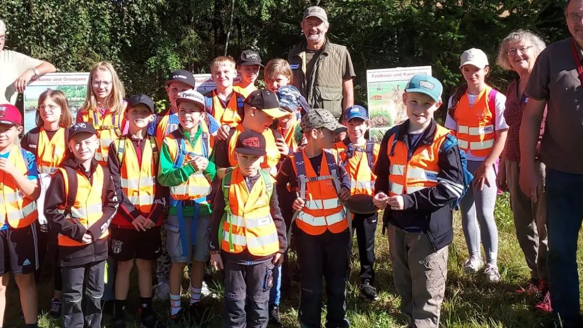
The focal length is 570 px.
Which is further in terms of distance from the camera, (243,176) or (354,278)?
(354,278)

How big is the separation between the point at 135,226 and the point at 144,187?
0.29 meters

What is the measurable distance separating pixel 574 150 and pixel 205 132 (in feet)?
8.12

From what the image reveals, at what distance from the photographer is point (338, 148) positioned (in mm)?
4217

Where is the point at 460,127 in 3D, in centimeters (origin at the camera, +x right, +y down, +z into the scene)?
(139, -30, 483)

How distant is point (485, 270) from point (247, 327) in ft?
7.65

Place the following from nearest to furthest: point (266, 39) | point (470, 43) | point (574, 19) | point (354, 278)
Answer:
1. point (574, 19)
2. point (354, 278)
3. point (470, 43)
4. point (266, 39)

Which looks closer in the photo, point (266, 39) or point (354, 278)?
point (354, 278)

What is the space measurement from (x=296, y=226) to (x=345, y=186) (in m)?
0.44

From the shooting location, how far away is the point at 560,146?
370 cm

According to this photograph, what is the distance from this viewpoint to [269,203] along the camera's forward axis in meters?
3.81

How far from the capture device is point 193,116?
415 centimetres

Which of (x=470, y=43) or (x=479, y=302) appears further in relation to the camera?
(x=470, y=43)

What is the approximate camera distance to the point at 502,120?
4.66 m

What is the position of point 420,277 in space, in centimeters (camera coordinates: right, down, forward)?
(78, 69, 352)

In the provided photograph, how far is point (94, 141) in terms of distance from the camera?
380cm

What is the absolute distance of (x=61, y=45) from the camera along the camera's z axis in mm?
9896

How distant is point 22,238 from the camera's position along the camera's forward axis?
3.82 m

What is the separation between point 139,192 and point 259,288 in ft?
3.78

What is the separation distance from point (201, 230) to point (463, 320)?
202 cm

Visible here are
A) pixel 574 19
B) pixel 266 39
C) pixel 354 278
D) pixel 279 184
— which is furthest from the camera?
pixel 266 39

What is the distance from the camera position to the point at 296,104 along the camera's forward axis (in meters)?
4.43

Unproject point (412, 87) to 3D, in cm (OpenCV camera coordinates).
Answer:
(71, -45, 346)
